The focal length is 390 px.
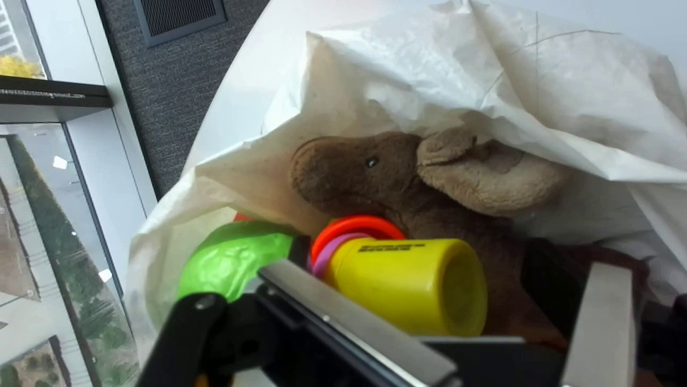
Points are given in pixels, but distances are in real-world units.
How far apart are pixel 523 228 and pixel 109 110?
119.3 centimetres

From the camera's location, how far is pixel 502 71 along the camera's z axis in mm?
151

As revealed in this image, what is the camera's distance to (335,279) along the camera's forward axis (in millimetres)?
152

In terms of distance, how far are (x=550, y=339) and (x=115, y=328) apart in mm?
1355

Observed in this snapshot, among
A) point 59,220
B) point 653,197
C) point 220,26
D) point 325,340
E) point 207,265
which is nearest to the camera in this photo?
point 325,340

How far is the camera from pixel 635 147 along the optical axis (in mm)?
160

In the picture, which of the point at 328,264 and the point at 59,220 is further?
the point at 59,220

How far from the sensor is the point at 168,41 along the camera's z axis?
1.034m

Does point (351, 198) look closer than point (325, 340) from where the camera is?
No

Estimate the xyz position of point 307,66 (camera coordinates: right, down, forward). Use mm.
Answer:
(-17, -56, 171)

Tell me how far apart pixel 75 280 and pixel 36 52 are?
662mm

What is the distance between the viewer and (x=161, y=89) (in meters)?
1.067

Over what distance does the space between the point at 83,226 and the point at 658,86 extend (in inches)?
53.93

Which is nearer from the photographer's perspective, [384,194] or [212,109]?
[384,194]

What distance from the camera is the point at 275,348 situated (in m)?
0.113

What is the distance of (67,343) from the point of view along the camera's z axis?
1147 mm

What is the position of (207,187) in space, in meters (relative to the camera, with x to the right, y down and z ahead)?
(-0.065, -0.004, 0.186)

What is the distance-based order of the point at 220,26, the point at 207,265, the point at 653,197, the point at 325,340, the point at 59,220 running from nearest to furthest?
1. the point at 325,340
2. the point at 653,197
3. the point at 207,265
4. the point at 220,26
5. the point at 59,220

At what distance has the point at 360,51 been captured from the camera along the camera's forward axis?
0.170 metres

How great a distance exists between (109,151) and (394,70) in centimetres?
118.0

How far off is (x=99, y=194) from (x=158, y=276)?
112.9cm

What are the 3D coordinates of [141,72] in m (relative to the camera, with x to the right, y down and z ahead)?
(-0.551, -0.333, 1.067)

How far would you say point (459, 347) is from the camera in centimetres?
9.0
